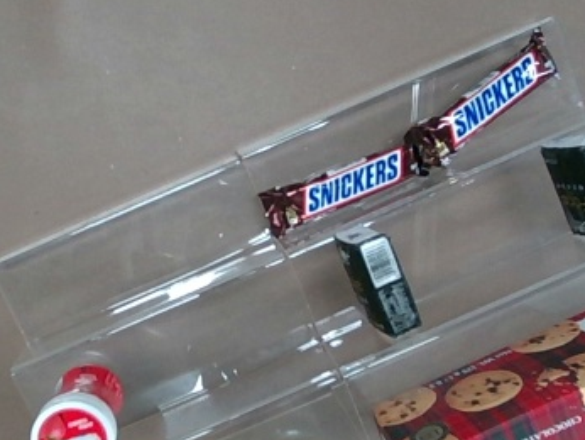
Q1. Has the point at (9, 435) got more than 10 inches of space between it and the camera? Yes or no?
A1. yes

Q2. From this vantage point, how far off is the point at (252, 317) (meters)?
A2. 0.585 meters

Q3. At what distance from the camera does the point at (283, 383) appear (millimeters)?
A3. 564 millimeters

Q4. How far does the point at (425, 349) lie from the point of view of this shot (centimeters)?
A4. 45.9 centimeters

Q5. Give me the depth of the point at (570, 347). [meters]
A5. 0.419 meters

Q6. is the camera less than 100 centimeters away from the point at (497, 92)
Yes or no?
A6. yes

